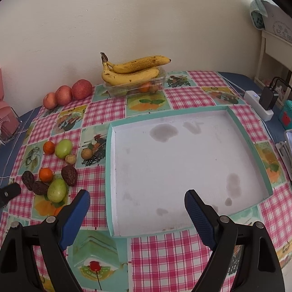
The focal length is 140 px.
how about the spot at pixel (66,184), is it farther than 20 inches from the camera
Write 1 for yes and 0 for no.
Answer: 0
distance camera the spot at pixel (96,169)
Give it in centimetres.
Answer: About 26.6 centimetres from the camera.
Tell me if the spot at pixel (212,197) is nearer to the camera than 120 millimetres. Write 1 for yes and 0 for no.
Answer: 0
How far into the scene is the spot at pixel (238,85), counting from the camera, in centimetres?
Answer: It's 40.9 centimetres away.
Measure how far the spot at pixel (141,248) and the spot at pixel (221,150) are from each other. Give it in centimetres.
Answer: They're about 23.4 centimetres apart.
